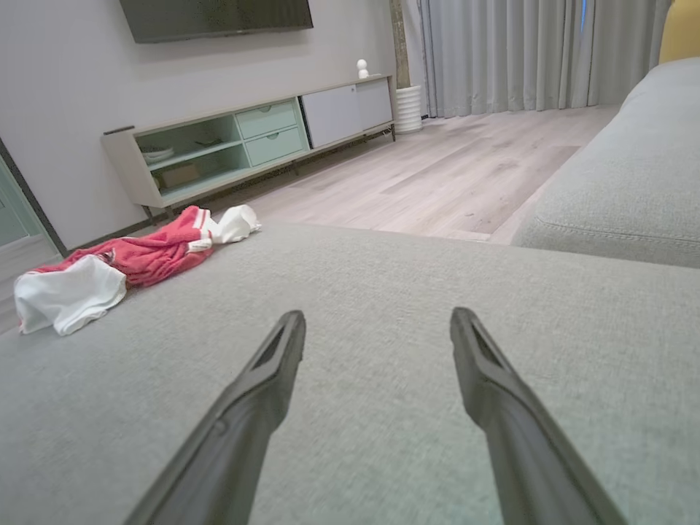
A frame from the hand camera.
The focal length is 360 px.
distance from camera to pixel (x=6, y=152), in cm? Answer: 169 centimetres
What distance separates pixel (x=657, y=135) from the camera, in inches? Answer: 23 inches
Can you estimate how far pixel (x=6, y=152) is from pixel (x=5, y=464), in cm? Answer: 208 centimetres
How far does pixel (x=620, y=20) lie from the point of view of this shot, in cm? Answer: 259 centimetres
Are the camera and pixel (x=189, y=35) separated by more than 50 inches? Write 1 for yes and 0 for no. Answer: 1
